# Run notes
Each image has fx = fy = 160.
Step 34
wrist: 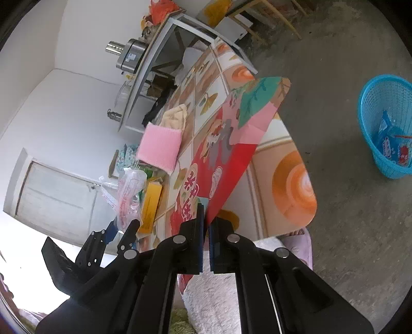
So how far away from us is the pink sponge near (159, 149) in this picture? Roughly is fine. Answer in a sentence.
Looking through the camera, the pink sponge near (159, 149) is about 0.3 metres away.

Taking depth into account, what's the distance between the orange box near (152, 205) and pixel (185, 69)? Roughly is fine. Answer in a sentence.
The segment joining the orange box near (152, 205) and pixel (185, 69) has a length of 1.5 metres.

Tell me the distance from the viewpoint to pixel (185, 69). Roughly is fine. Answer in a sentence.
Measured from the camera, pixel (185, 69) is 1.3 metres away.

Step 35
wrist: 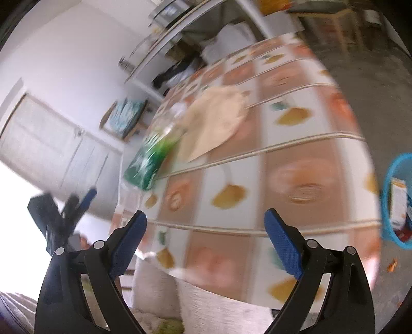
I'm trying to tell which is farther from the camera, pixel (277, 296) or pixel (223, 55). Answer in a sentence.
Given pixel (277, 296) and pixel (223, 55), the farther one from the lens is pixel (223, 55).

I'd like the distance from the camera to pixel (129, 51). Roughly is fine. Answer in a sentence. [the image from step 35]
From where the picture was taken, pixel (129, 51) is about 1.6 metres away.

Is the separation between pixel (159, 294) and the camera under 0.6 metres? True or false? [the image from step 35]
True

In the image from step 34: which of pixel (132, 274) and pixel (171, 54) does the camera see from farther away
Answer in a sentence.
In terms of distance to the camera, between pixel (132, 274) and pixel (171, 54) the larger belongs to pixel (171, 54).

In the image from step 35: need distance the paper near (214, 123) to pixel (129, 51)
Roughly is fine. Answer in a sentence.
The actual distance between the paper near (214, 123) and pixel (129, 51) is close to 2.4 metres.

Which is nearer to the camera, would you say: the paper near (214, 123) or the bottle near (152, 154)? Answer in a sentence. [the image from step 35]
Depth-wise, of the paper near (214, 123) and the bottle near (152, 154), the nearer is the paper.

